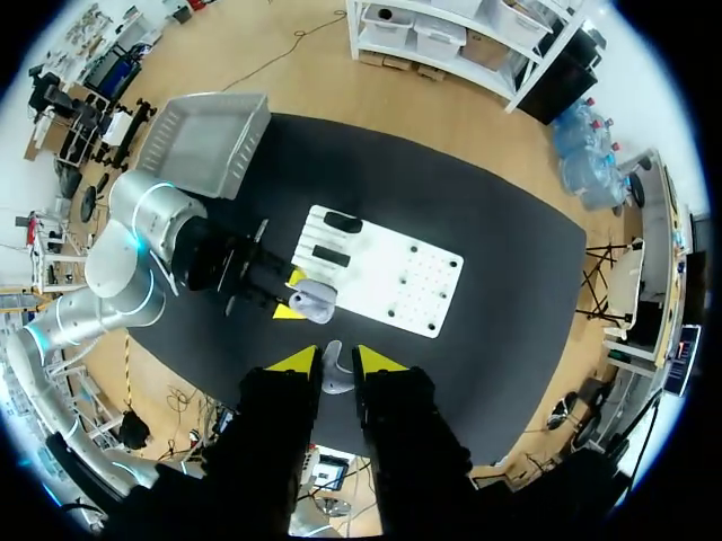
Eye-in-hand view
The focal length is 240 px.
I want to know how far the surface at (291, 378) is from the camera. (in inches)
Maybe 3.1 inches.
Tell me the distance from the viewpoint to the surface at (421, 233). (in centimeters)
Around 41.8 centimeters.
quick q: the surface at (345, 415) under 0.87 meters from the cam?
yes
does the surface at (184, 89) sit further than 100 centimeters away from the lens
yes
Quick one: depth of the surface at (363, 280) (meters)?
Maybe 0.416 meters.
